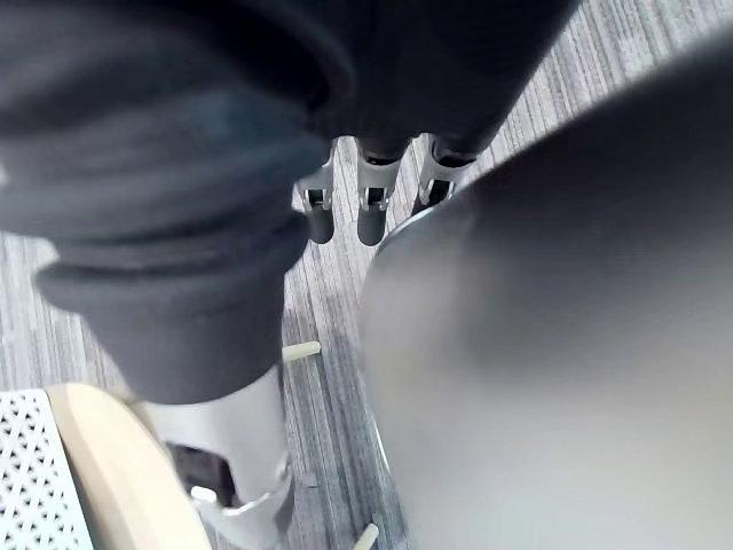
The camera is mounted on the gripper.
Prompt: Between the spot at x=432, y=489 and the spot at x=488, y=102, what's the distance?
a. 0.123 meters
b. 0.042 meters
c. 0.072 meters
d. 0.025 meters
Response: c.

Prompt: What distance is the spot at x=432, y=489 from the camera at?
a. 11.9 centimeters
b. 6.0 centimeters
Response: b.

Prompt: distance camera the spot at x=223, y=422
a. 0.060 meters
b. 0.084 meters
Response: a.

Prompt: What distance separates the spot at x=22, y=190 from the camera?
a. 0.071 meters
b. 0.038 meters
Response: b.

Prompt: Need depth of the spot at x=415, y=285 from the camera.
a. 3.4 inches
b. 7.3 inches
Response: a.

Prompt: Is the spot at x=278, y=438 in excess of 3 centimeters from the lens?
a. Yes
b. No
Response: a.

